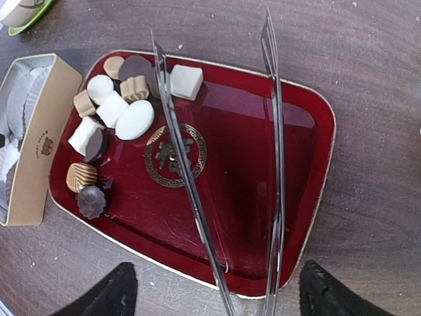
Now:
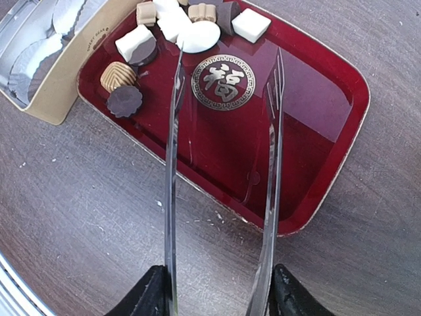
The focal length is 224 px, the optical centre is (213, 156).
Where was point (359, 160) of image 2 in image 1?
[340, 189]
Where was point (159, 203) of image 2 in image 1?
[152, 283]
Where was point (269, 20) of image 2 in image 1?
[200, 70]
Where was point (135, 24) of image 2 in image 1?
[80, 117]
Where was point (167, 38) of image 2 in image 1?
[109, 126]
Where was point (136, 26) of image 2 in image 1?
[81, 118]
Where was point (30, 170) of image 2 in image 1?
[40, 268]
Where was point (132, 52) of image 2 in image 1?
[85, 148]
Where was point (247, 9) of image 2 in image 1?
[176, 66]
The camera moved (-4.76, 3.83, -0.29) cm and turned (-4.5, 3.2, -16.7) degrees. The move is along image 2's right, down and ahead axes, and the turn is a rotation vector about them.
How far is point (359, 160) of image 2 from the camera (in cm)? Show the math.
Same point in image 1: (340, 189)
Lens distortion: too large to triangulate
Depth ~ 17.3 cm
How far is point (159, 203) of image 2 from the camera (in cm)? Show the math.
Same point in image 1: (152, 283)
Lens distortion: too large to triangulate
Depth ~ 17.5 cm
